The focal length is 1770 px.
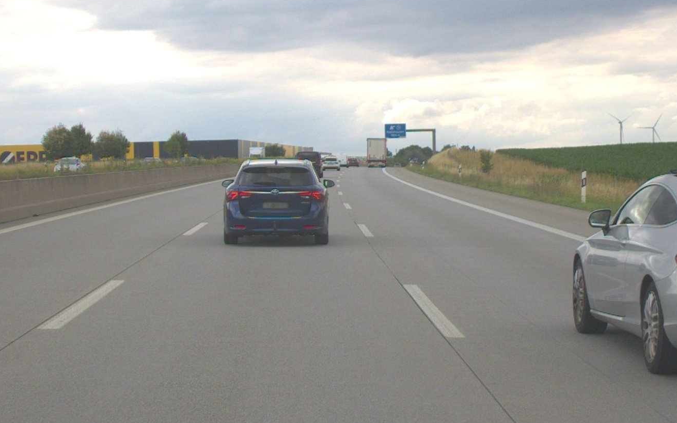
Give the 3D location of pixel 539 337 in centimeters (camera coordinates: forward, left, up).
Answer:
(1494, -169, -105)

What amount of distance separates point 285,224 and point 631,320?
47.0 feet

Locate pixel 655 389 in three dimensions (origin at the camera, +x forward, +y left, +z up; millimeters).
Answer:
(11668, -2077, -1156)

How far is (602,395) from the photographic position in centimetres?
1134

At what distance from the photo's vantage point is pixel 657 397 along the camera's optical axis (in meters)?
11.3

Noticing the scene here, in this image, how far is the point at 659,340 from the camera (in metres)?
12.7

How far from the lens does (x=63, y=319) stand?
1606cm

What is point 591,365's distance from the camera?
12920 mm

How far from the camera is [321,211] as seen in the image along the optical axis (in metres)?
27.7

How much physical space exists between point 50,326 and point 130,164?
55879 mm

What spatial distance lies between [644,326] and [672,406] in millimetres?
2287

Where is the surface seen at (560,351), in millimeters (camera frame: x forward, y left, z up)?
(13883, -1733, -1089)

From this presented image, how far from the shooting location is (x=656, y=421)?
10292mm

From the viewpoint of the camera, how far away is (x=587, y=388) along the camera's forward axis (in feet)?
38.1

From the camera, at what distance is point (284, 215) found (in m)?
27.6

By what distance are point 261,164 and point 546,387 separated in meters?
16.9

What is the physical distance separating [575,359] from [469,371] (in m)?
1.14
